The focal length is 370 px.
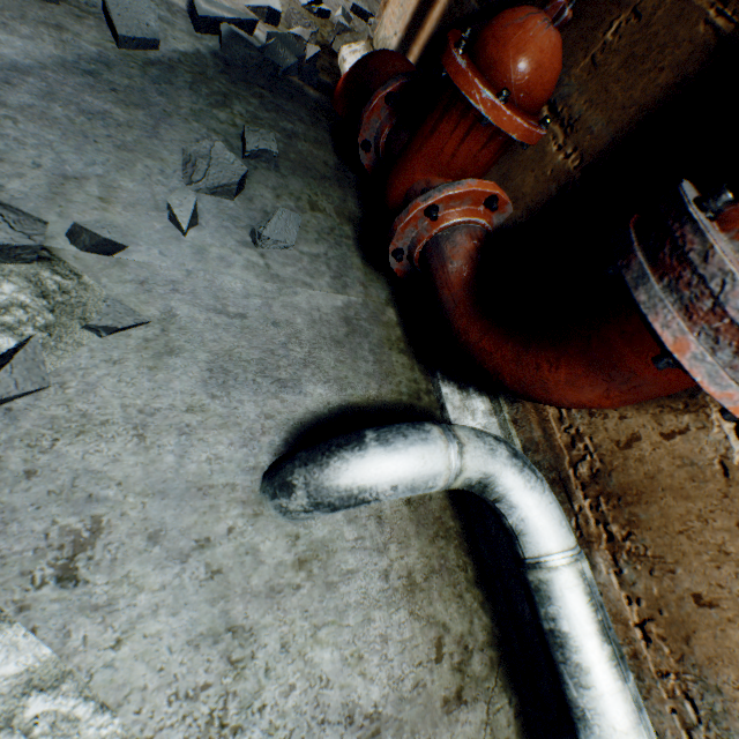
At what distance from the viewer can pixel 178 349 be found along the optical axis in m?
0.85

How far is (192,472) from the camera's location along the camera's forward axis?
75 cm

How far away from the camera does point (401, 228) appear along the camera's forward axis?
1044mm

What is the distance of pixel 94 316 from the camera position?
780mm

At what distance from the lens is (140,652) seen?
0.60 metres

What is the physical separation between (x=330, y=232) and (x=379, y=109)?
426 millimetres

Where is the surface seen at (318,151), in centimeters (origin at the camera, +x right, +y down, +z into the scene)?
(-21, -87, 148)

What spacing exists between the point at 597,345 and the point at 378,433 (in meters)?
0.43

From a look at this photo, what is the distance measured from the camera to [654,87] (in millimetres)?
785

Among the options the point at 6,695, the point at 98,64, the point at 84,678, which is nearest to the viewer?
the point at 6,695

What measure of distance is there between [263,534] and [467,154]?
1102 mm

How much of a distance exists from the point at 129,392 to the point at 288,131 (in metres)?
1.20

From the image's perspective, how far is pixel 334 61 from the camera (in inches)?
75.5

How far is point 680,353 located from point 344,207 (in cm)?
119

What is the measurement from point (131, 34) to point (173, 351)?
1.13 meters

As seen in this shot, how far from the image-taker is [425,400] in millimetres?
1157

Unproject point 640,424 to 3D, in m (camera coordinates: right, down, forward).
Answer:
(0.57, 0.12, 0.78)

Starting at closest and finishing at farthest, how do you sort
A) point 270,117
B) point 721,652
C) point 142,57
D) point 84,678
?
1. point 84,678
2. point 721,652
3. point 142,57
4. point 270,117

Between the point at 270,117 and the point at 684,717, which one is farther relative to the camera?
the point at 270,117

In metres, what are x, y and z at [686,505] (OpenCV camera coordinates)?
(0.61, 0.26, 0.71)

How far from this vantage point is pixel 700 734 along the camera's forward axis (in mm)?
677

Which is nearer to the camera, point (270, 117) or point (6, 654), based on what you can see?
point (6, 654)

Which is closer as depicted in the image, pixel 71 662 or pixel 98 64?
pixel 71 662
